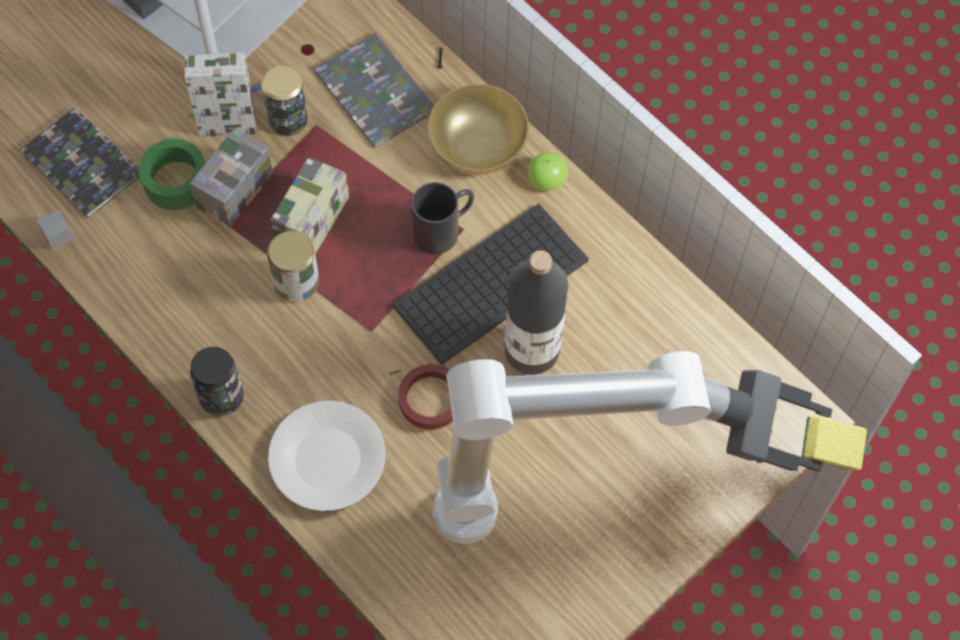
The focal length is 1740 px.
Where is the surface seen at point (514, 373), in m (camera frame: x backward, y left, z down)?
(-2.748, -0.054, 0.084)

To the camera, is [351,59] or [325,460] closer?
[325,460]

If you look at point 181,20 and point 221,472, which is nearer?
point 181,20

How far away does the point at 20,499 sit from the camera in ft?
11.587

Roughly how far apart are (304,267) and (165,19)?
1.981 ft

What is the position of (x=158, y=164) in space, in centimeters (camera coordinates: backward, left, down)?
(-288.4, 53.1, -25.7)

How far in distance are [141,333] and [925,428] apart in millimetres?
1706

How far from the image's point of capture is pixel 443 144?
2.905 meters

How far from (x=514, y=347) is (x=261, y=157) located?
0.525 meters

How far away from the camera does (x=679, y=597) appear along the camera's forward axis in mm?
3463

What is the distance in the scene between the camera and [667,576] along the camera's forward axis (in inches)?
102.80

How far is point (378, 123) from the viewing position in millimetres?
2929

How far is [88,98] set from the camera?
295.3cm

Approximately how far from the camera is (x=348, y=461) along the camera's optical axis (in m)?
2.678

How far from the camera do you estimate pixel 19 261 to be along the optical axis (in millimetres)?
3760

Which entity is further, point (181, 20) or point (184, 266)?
point (181, 20)

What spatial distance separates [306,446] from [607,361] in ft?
1.613
